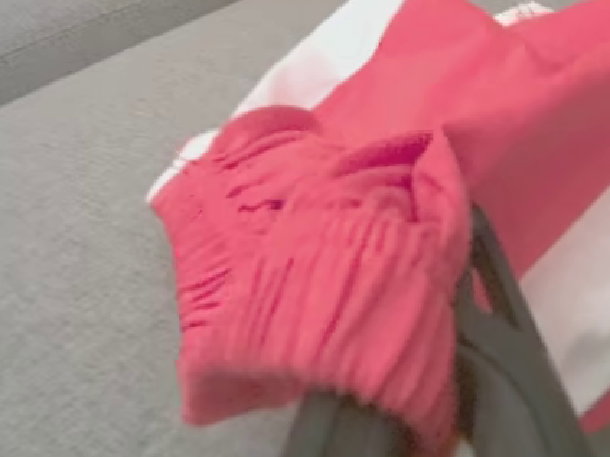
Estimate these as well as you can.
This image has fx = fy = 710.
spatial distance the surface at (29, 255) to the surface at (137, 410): 81 mm
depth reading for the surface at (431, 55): 236 mm
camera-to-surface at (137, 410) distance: 192 mm
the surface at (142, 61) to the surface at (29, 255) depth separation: 130 mm
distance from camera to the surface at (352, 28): 260 mm
